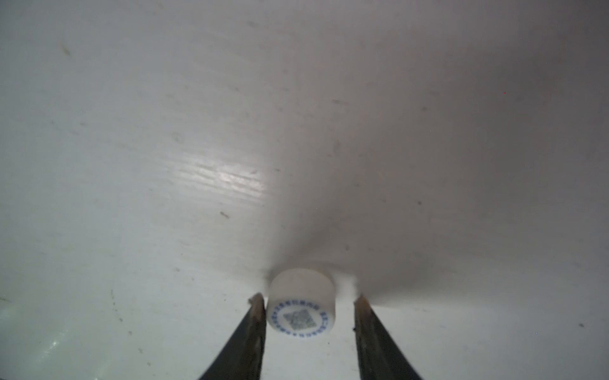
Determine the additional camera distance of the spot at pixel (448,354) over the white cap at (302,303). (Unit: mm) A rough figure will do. Approximately 38 mm.
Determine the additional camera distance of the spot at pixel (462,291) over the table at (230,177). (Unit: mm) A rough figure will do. Approximately 22 mm.
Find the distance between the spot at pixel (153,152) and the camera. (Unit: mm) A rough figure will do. Approximately 72 mm.
